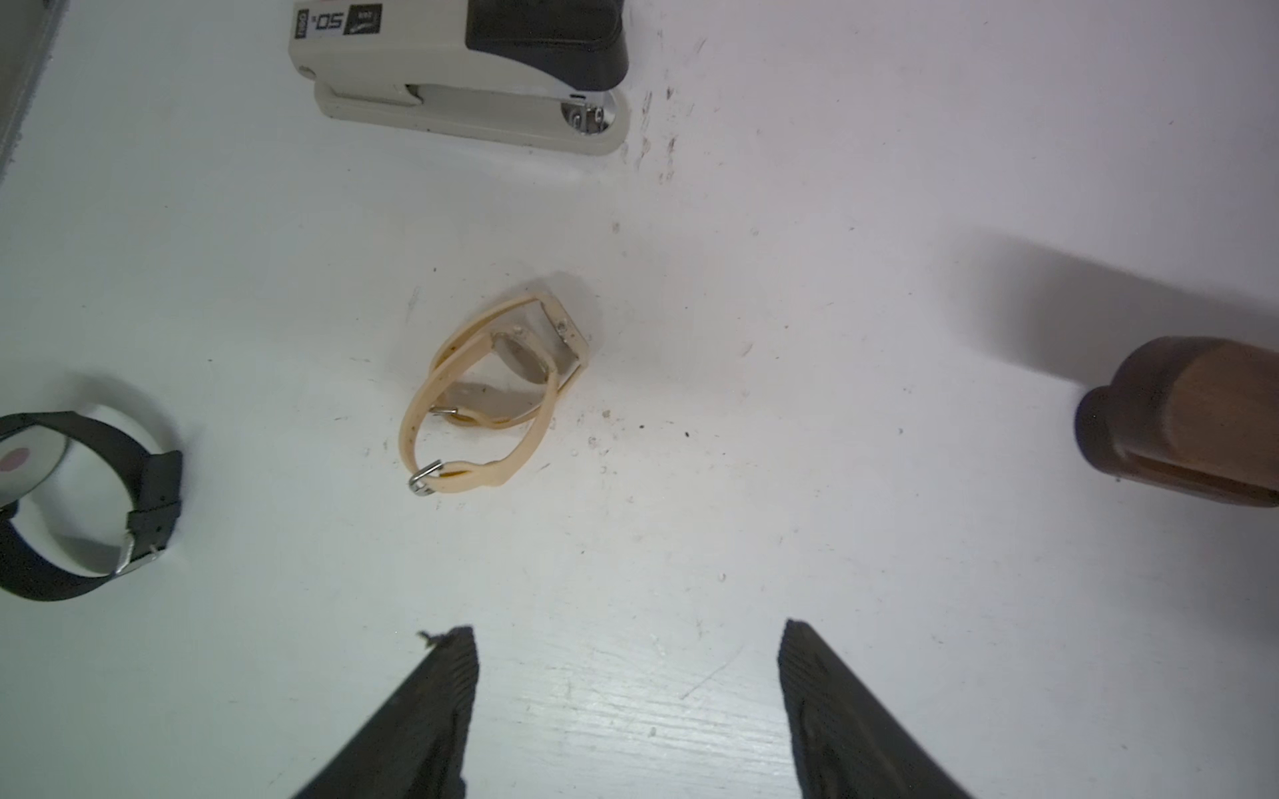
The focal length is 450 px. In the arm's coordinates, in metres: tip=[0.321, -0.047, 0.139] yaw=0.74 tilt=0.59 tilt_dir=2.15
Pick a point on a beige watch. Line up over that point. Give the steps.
Beige watch: at (485, 394)
Where the gripper would land: (604, 534)
Error right in the picture ≈ -0.059 m
Error up in the picture ≈ 0.065 m
Picture right, in the arm's axes = (cos(yaw), sin(yaw)) = (cos(0.74), sin(0.74)) = (0.738, 0.674)
Picture up, in the arm's axes = (-sin(yaw), cos(yaw)) = (-0.674, 0.738)
Move = error right × picture right + error up × picture up = -0.059 × (0.738, 0.674) + 0.065 × (-0.674, 0.738) = (-0.087, 0.008) m
Goal = tip + move = (0.321, -0.047) + (-0.087, 0.008) = (0.234, -0.039) m
Distance to move = √((-0.087)² + 0.008²) = 0.087 m
Lined up already (within 0.02 m)? 0.087 ≥ 0.02, so no
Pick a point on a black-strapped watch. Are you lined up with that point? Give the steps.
Black-strapped watch: at (146, 511)
Where the gripper would land: (604, 534)
Error right in the picture ≈ -0.188 m
Error up in the picture ≈ 0.016 m
Picture right, in the arm's axes = (cos(yaw), sin(yaw)) = (cos(0.74), sin(0.74)) = (0.738, 0.674)
Picture up, in the arm's axes = (-sin(yaw), cos(yaw)) = (-0.674, 0.738)
Move = error right × picture right + error up × picture up = -0.188 × (0.738, 0.674) + 0.016 × (-0.674, 0.738) = (-0.150, -0.115) m
Goal = tip + move = (0.321, -0.047) + (-0.150, -0.115) = (0.171, -0.162) m
Distance to move = √((-0.150)² + (-0.115)²) = 0.189 m
Lined up (within 0.02 m)? 0.189 ≥ 0.02, so no
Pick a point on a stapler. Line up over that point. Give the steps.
Stapler: at (456, 88)
Where the gripper would land: (604, 534)
Error right in the picture ≈ -0.075 m
Error up in the picture ≈ 0.204 m
Picture right, in the arm's axes = (cos(yaw), sin(yaw)) = (cos(0.74), sin(0.74)) = (0.738, 0.674)
Picture up, in the arm's axes = (-sin(yaw), cos(yaw)) = (-0.674, 0.738)
Move = error right × picture right + error up × picture up = -0.075 × (0.738, 0.674) + 0.204 × (-0.674, 0.738) = (-0.193, 0.100) m
Goal = tip + move = (0.321, -0.047) + (-0.193, 0.100) = (0.128, 0.053) m
Distance to move = √((-0.193)² + 0.100²) = 0.217 m
Lined up already (within 0.02 m)? 0.217 ≥ 0.02, so no
